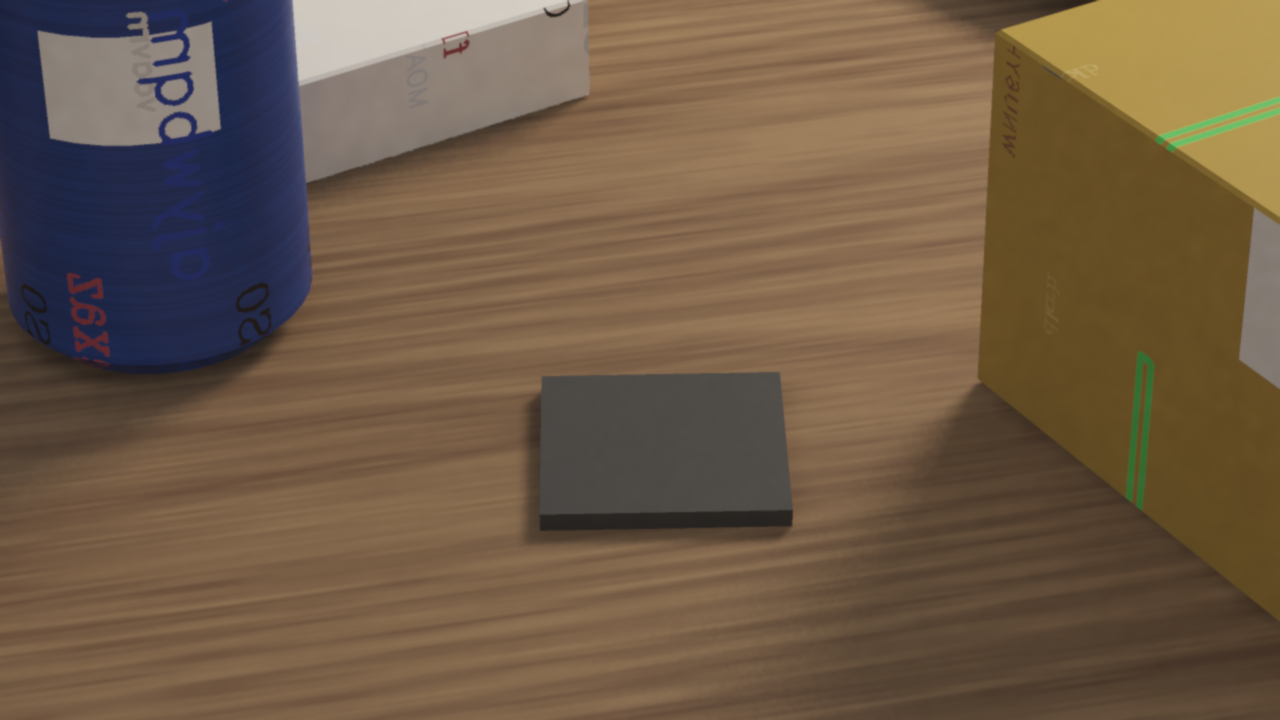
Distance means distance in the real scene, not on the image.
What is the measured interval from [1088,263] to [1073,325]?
0.016 meters

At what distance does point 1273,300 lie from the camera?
0.597m

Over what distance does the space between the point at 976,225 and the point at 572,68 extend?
0.343 ft

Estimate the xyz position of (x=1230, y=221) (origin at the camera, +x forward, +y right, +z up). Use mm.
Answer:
(602, 103, 24)

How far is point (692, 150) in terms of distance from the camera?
0.772 m

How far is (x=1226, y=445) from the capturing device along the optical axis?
0.622 m

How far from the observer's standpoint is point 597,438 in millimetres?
670

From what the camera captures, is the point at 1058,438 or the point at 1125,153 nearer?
the point at 1125,153

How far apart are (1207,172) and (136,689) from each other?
0.685ft

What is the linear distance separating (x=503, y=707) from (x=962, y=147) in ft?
0.721

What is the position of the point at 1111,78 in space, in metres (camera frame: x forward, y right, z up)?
(0.633, 0.086, 0.051)

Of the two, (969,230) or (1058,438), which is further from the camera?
(969,230)

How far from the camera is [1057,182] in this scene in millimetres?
646

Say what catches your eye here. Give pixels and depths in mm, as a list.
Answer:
- tile (663, 452): 666 mm

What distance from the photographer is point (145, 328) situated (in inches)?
26.96

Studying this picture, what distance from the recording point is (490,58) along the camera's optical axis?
0.773 metres

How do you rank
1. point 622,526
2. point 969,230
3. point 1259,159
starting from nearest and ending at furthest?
1. point 1259,159
2. point 622,526
3. point 969,230

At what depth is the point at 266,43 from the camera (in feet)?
2.194
